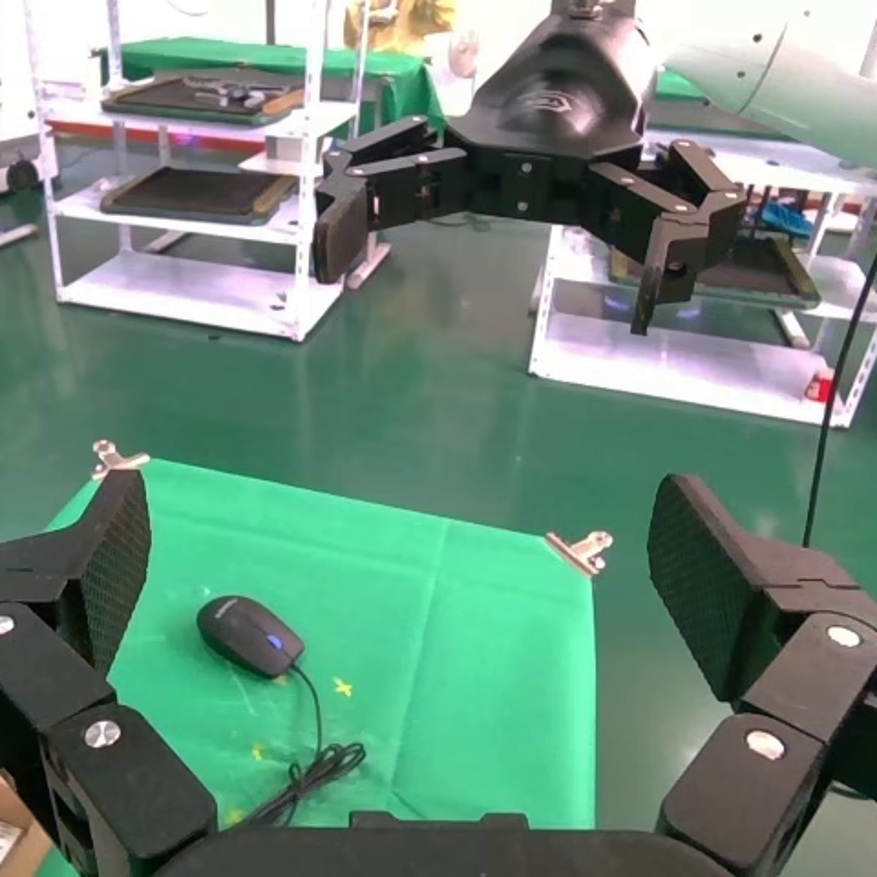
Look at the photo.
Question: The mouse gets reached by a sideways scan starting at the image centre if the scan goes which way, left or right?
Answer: left

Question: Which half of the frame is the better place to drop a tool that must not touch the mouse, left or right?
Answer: right

